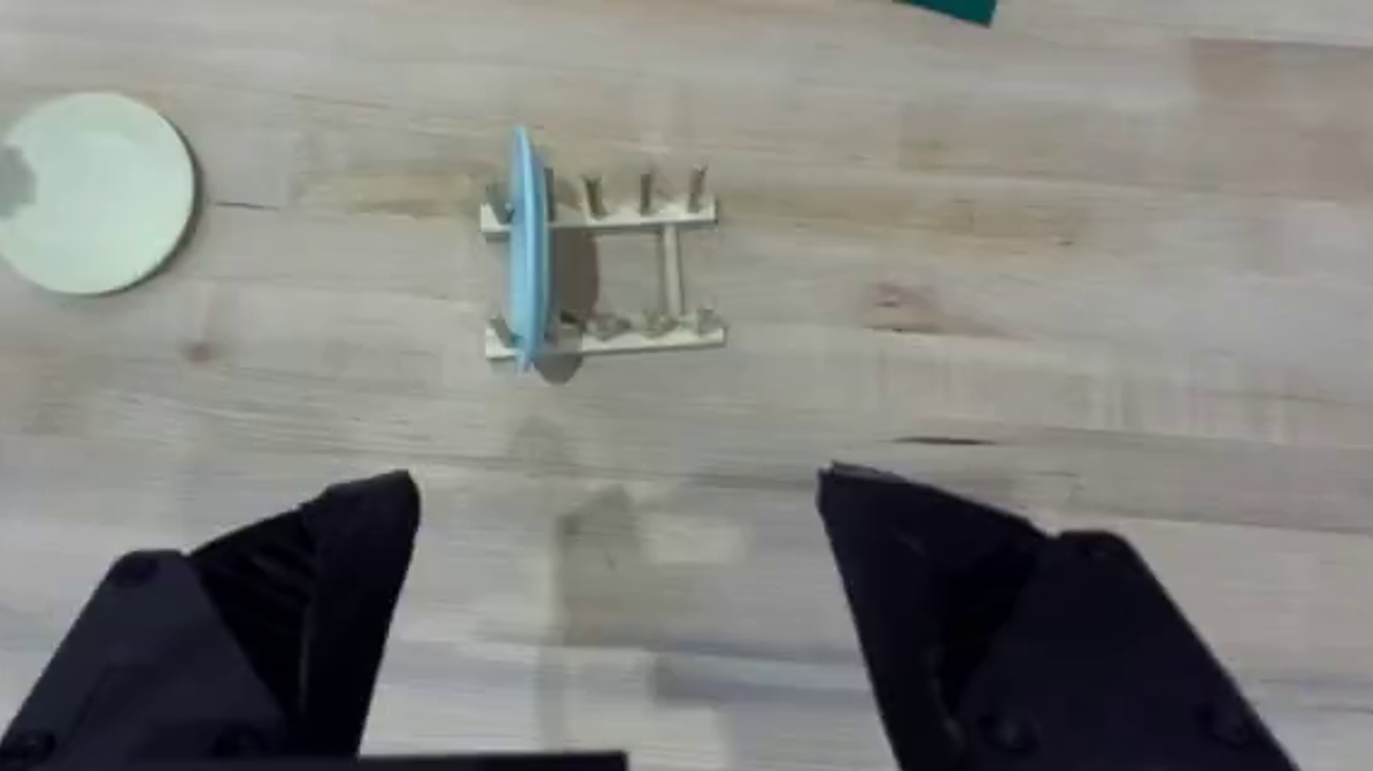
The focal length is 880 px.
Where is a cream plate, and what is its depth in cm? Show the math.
Location: (88, 201)
Edge pixels: (90, 95), (90, 293)
Apparent span = 293 - 95 = 198 px
Actual span ≈ 11.4 cm
Depth = focal length × actual span / apparent span = 880 × 11.4 / 198 = 50.7 cm
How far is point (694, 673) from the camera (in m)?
0.460
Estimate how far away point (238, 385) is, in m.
0.479
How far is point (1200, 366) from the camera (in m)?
0.477
